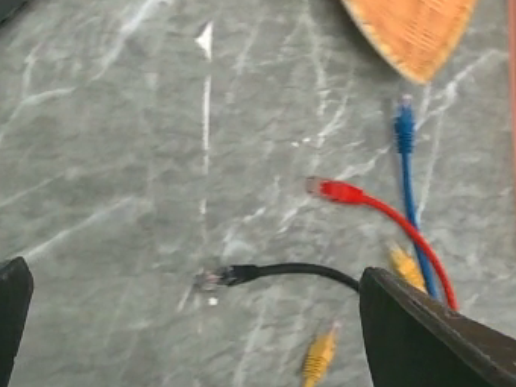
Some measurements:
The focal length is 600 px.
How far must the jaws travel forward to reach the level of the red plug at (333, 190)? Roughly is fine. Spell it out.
eighteen centimetres
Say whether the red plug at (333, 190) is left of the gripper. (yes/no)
no
